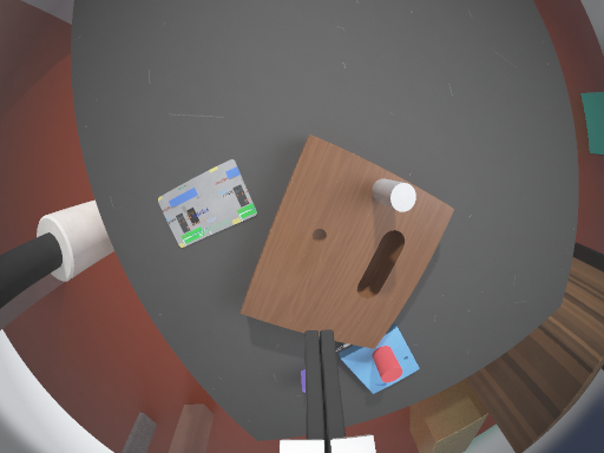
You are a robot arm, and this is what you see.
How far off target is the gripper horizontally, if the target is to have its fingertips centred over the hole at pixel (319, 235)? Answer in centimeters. 5
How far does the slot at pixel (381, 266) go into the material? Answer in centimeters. 2
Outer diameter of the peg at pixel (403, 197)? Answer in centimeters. 2
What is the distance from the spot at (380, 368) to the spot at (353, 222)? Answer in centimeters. 17
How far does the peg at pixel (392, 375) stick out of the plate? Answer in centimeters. 4
